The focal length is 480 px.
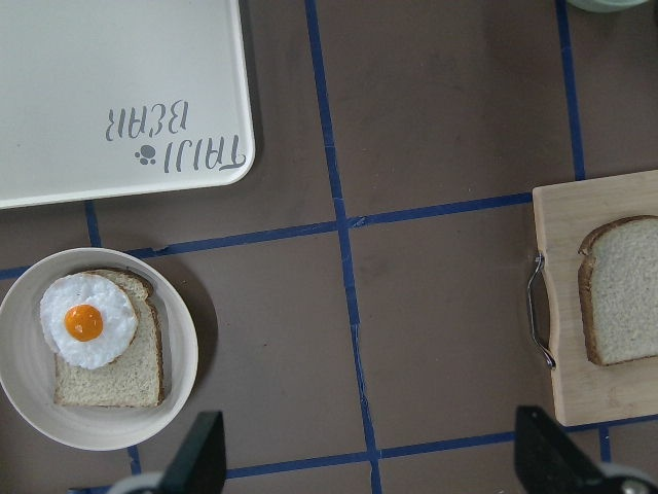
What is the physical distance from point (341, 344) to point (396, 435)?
11.0cm

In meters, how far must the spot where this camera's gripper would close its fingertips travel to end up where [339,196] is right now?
0.323

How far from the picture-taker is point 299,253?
1.541 feet

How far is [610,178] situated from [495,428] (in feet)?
0.886

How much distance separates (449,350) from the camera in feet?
1.562

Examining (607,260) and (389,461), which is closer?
(607,260)

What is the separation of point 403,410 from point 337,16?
0.390m

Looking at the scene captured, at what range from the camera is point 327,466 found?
0.487 metres

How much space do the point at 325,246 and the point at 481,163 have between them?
0.172 metres

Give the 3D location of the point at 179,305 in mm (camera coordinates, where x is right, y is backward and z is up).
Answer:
(-148, -455, -59)

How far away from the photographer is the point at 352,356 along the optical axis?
0.477 meters

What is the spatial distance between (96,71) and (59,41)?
0.045 m

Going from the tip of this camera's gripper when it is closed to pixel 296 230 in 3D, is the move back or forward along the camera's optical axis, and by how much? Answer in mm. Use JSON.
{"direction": "forward", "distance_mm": 308}

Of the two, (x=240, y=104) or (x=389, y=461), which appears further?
(x=389, y=461)

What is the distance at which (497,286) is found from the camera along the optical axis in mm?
471

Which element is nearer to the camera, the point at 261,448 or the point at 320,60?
the point at 320,60

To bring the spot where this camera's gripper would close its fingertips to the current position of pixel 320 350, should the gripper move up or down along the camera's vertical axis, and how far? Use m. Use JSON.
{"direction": "down", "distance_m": 0.047}

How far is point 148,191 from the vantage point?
0.459 m

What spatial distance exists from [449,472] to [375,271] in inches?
8.74

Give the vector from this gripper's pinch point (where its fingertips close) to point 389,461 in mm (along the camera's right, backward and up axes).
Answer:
(45, -326, -162)

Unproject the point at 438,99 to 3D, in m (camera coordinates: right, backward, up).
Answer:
(0.100, -0.456, 0.139)

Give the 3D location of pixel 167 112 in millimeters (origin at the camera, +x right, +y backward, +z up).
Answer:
(-162, -459, 126)

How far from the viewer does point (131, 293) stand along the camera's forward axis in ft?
1.497

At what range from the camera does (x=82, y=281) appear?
45.1 centimetres

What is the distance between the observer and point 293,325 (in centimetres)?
47.6
